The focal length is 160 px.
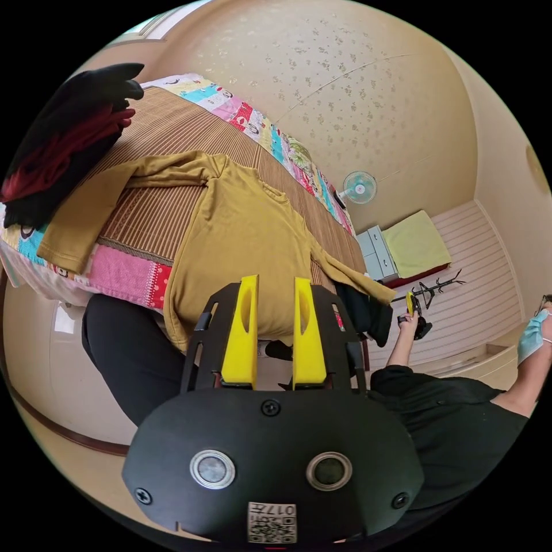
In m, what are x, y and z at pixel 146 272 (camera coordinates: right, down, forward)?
(-0.234, -0.017, 0.232)

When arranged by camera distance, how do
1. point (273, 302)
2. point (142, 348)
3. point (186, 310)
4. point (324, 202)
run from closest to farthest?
point (142, 348) → point (186, 310) → point (273, 302) → point (324, 202)

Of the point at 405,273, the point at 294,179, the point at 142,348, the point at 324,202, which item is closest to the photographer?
the point at 142,348

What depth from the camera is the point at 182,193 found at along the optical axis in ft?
1.064

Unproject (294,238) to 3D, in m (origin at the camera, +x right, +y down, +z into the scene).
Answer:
(0.063, -0.167, 0.619)

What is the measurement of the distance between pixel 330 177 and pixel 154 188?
1978 mm

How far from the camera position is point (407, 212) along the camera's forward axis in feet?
6.769

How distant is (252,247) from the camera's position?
43.5 centimetres

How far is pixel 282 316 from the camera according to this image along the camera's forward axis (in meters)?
0.465

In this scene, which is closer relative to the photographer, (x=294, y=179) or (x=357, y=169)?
(x=294, y=179)

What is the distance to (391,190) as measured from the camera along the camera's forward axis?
1748mm

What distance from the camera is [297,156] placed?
44.78 inches

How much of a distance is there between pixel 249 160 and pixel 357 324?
0.909 m

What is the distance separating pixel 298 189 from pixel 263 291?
30.95 inches

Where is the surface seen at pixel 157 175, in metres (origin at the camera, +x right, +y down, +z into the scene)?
(-0.280, -0.247, 0.264)

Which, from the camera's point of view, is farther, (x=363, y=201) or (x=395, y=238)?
(x=395, y=238)

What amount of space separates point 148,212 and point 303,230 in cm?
59.8

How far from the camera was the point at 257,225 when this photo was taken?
48.0 cm

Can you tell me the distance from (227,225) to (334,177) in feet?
6.177

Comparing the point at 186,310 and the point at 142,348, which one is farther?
the point at 186,310

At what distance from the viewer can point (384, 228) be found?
245.5 cm

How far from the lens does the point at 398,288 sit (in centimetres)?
230.6

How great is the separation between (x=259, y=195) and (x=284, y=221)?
0.136m
